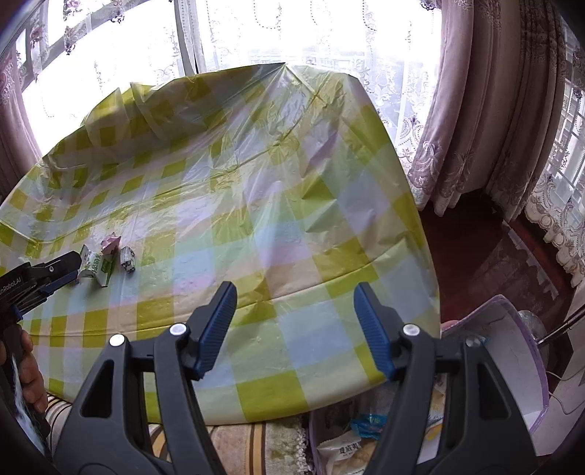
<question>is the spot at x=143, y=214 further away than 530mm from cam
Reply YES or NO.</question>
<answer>NO</answer>
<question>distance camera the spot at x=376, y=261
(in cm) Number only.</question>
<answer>23.0</answer>
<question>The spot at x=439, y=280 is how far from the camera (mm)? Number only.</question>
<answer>893</answer>
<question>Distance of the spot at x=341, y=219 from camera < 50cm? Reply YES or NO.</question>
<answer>YES</answer>
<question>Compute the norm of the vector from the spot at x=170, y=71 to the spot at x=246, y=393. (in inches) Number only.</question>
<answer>34.9</answer>
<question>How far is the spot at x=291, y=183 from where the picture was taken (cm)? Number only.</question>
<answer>31.8</answer>
